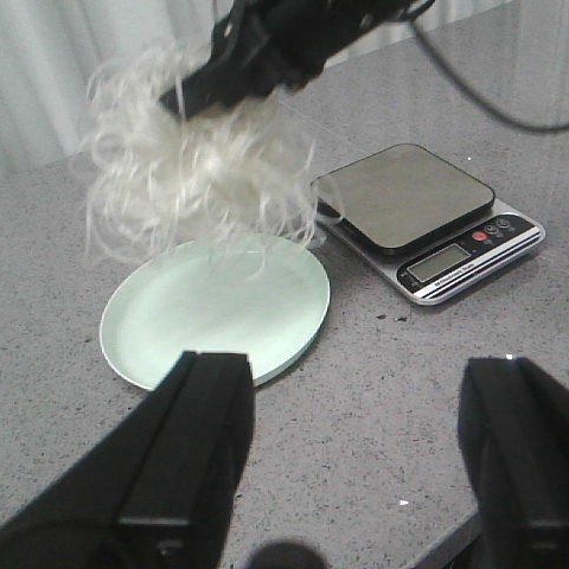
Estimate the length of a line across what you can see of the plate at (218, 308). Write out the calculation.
Real span ≈ 18.3 cm
Edge pixels: (101, 316), (328, 306)
Span in pixels = sqrt((328 - 101)^2 + (316 - 306)^2) = 227 px
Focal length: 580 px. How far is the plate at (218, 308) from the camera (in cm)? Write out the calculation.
Distance = focal length * real span / span in pixels = 580 * 18.3 / 227 = 46.8 cm
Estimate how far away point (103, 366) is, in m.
0.45
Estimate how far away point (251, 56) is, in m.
0.32
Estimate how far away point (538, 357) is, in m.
0.43
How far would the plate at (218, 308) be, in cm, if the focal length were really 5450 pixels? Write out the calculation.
Distance = focal length * real span / span in pixels = 5450 * 18.3 / 227 = 439.4 cm
